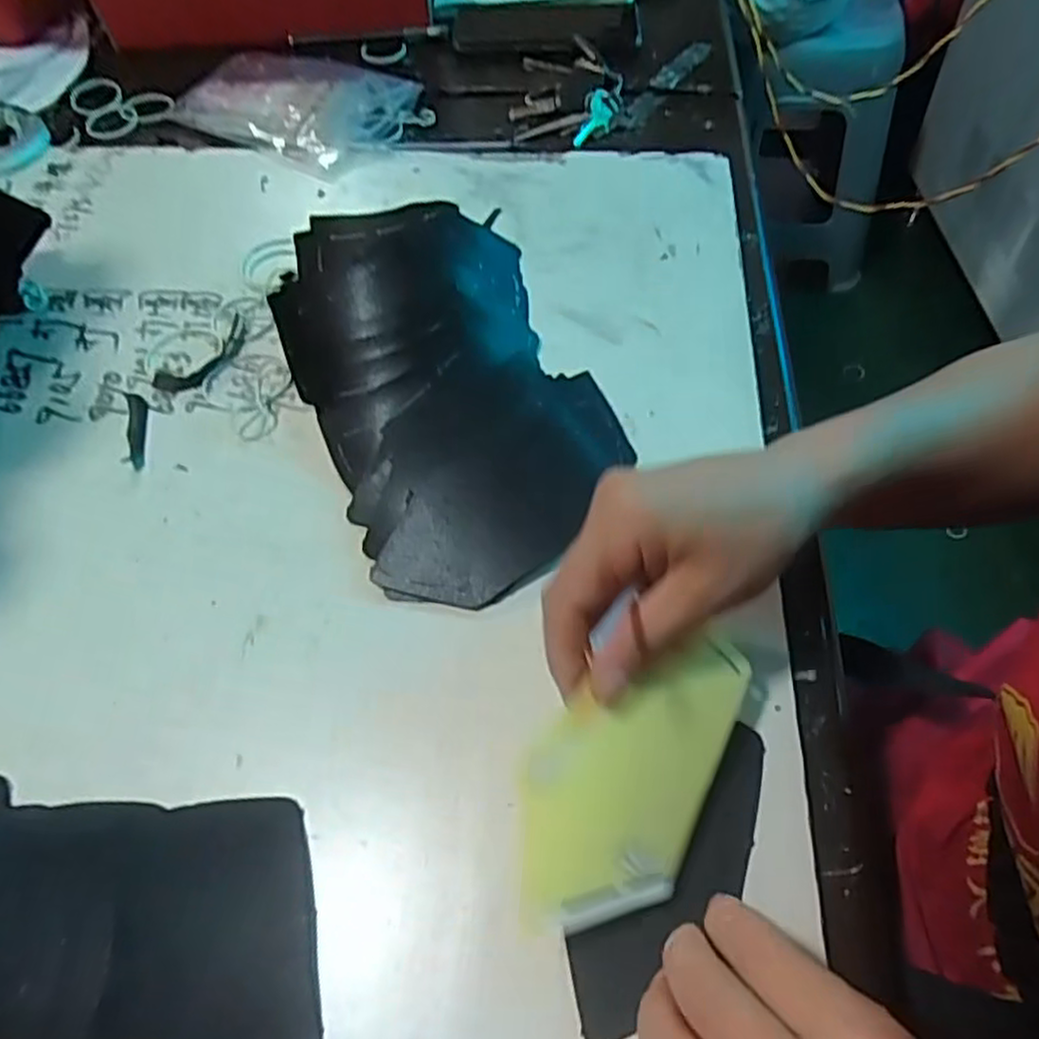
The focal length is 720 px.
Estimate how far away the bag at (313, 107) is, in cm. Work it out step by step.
Endpoints: (188, 90), (400, 140)
Physical size ≈ 17.5 cm
Size in pixels = √((400 − 188)² + (140 − 90)²) = 218 px
Depth = focal length × physical size / size in pixels = 720 × 17.5 / 218 = 57.8 cm
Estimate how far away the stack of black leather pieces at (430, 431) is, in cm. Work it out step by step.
Endpoints: (322, 216), (481, 610)
Physical size ≈ 23.8 cm
Size in pixels = √((481 − 322)² + (610 − 216)²) = 425 px
Depth = focal length × physical size / size in pixels = 720 × 23.8 / 425 = 40.3 cm
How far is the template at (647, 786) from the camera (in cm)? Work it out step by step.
Endpoints: (691, 645), (580, 931)
Physical size ≈ 11.9 cm
Size in pixels = √((691 − 580)² + (931 − 645)²) = 307 px
Depth = focal length × physical size / size in pixels = 720 × 11.9 / 307 = 27.9 cm
